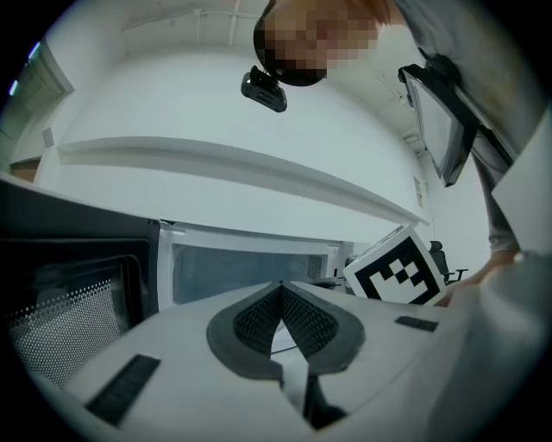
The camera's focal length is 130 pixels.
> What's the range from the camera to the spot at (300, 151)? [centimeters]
74.2 centimeters.
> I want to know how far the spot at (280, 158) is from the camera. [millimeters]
692 millimeters.
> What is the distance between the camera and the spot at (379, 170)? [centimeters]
101.2 centimeters.
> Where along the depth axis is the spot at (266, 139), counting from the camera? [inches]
26.8 inches.
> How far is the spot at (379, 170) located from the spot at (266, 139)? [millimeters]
1094 millimeters.
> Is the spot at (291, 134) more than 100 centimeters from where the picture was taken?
No.
